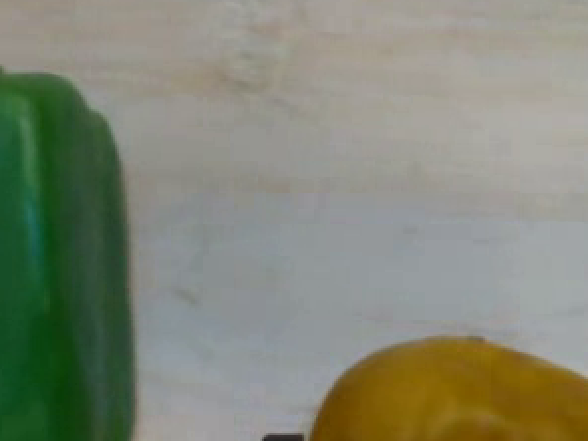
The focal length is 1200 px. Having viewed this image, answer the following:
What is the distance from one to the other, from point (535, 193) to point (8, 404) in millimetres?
110

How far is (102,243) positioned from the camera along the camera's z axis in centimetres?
23.6

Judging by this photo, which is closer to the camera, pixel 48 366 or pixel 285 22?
pixel 48 366

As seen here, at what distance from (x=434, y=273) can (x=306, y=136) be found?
3.8 centimetres

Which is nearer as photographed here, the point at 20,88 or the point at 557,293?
the point at 20,88

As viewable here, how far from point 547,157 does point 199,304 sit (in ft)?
0.249

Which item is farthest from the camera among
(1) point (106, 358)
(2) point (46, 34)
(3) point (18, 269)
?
(2) point (46, 34)

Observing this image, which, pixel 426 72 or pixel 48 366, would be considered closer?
pixel 48 366

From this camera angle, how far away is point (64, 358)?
21.1 cm

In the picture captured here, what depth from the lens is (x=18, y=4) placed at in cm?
26.2

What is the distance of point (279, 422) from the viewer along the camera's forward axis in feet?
0.796

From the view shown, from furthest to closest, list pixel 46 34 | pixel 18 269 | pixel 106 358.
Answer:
pixel 46 34 → pixel 106 358 → pixel 18 269

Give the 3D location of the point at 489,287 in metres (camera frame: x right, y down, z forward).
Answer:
(0.039, 0.013, 0.240)

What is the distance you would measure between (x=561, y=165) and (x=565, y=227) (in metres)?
0.012

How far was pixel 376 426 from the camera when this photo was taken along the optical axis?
15.5 cm

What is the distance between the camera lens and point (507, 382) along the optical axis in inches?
6.32

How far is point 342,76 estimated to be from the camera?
250 millimetres

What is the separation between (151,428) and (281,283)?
0.133 ft

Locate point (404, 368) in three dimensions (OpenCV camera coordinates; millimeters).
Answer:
(15, 20, 162)

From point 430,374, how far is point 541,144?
0.310 ft

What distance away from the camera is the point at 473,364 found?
164mm

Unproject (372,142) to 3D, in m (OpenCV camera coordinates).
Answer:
(0.016, -0.016, 0.247)

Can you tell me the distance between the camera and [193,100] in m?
0.253
